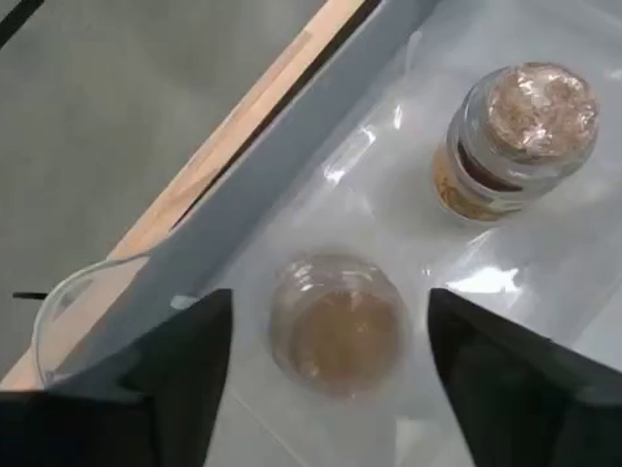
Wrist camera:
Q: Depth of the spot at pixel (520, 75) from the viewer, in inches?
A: About 4.6 in.
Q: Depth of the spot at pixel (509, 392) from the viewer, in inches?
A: About 2.9 in.
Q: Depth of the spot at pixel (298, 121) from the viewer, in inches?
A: About 6.6 in.
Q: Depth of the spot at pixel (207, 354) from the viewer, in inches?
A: About 3.2 in.
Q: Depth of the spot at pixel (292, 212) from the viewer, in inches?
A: About 7.1 in.
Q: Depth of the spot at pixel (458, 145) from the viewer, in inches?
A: About 5.0 in.
